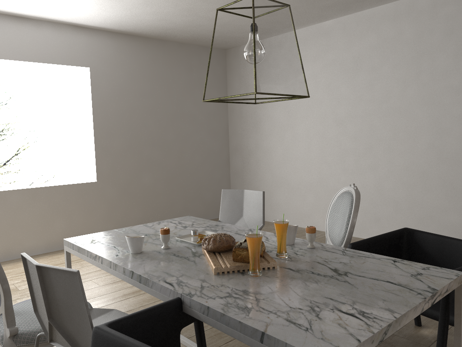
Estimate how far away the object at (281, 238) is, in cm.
177.2
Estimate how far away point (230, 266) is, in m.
1.758
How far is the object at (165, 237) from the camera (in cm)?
199.0
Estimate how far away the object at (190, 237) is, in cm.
214.6
